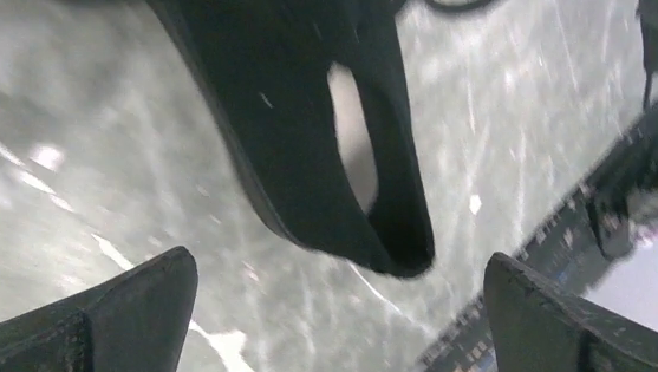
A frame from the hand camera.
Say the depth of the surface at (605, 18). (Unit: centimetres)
approximately 34.9 centimetres

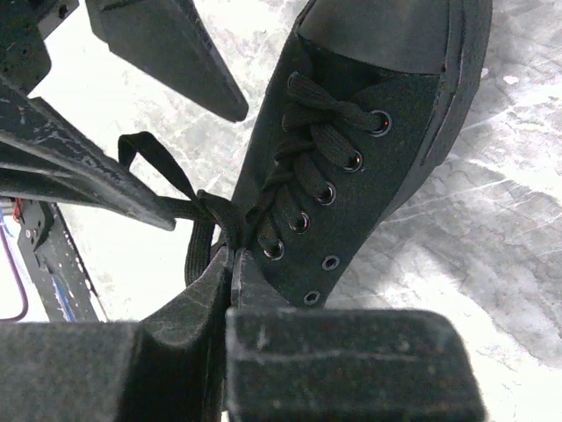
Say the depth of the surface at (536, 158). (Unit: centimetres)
approximately 15.4 centimetres

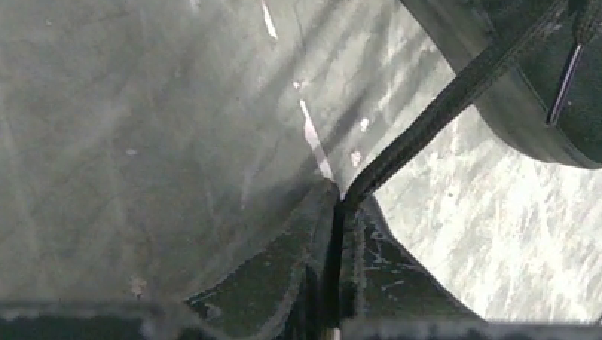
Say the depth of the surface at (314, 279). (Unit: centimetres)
approximately 9.3 centimetres

